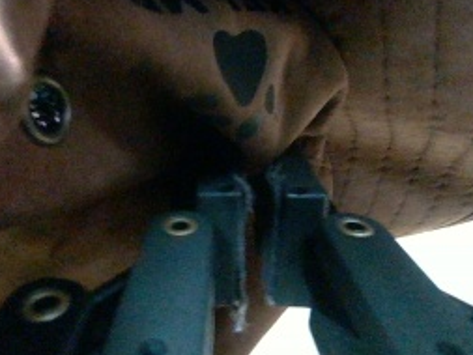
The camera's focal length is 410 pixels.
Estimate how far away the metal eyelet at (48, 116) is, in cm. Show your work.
Real size ≈ 1.1 cm
Edges: (42, 143), (56, 83)
Size in pixels = sqrt((56 - 42)^2 + (143 - 83)^2) = 62 px
Depth = focal length * real size / size in pixels = 410 * 1.1 / 62 = 7.3 cm
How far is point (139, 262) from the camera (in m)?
0.065
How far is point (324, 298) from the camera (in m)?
0.071
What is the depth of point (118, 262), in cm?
8.8
